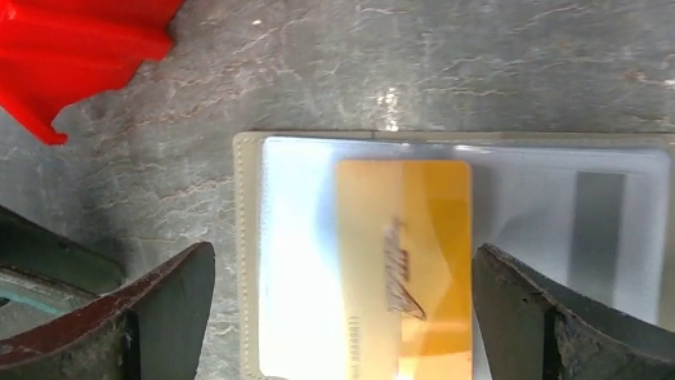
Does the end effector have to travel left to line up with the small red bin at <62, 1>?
Yes.

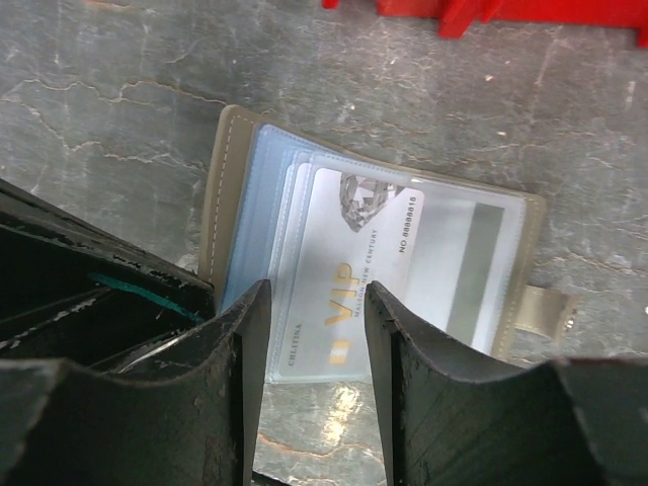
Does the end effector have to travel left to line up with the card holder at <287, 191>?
Yes.

